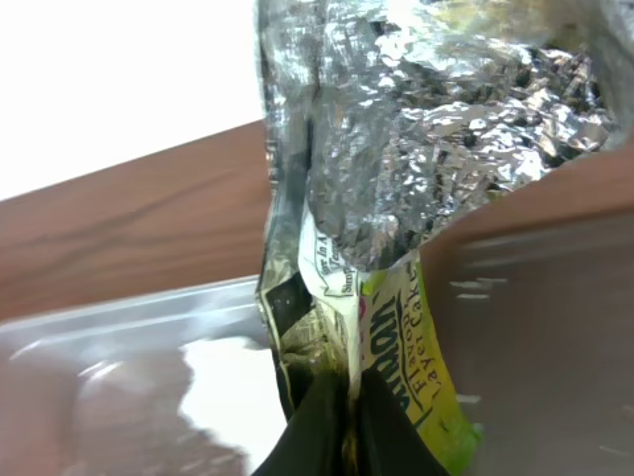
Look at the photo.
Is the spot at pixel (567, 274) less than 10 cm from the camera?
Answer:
Nope
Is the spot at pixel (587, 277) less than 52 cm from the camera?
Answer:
Yep
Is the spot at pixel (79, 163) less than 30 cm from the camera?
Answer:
Nope
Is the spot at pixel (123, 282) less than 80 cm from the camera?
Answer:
Yep
